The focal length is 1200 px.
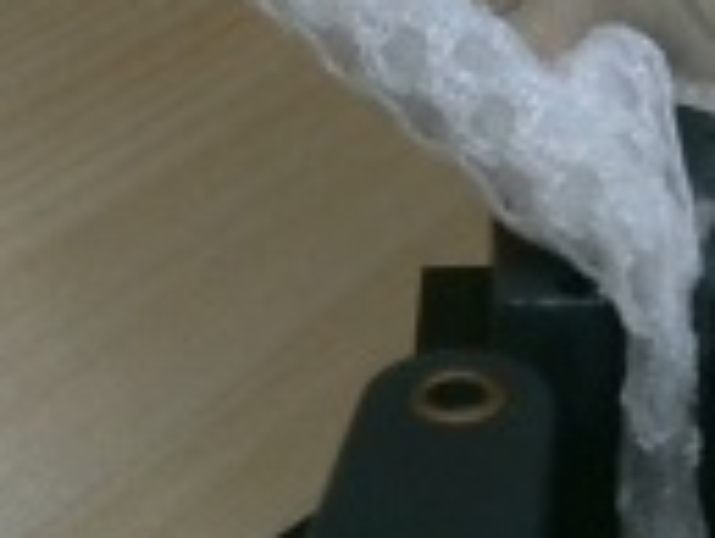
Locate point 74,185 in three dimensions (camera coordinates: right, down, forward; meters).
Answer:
(-0.033, -0.010, 0.147)

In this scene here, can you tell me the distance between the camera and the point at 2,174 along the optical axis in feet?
0.477

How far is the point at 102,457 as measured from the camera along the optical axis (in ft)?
0.445

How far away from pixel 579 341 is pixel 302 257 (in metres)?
0.074

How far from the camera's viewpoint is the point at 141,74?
0.510 feet

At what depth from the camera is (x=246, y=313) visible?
0.147m

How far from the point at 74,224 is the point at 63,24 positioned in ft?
0.092

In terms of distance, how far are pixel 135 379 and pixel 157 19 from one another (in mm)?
49

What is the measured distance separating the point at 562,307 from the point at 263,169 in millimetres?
80

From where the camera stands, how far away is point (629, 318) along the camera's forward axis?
8.2cm

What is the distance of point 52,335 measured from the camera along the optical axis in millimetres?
139

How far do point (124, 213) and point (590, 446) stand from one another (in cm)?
8.1

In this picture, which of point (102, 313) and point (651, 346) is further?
point (102, 313)

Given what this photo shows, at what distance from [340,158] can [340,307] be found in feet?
0.069

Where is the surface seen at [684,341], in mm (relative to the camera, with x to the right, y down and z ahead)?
(23, 5, 82)

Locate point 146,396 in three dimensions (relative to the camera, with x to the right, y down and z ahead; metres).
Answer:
(-0.023, 0.014, 0.139)

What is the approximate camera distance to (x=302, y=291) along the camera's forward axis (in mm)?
150

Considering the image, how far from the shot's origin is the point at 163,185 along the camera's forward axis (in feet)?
0.493

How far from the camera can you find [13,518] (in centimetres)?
13.1
